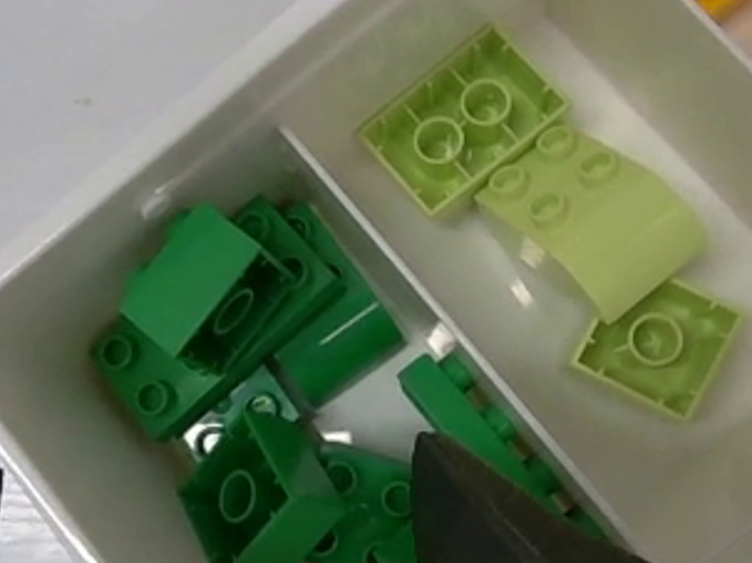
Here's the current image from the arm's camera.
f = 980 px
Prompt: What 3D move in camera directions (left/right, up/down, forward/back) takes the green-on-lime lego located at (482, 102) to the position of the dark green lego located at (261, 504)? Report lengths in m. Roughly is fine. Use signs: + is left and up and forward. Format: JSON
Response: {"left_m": 0.06, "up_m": -0.10, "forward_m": -0.03}

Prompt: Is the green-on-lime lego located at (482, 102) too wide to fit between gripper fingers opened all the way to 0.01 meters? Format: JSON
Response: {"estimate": true}

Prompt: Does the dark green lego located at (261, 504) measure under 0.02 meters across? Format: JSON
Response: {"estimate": false}

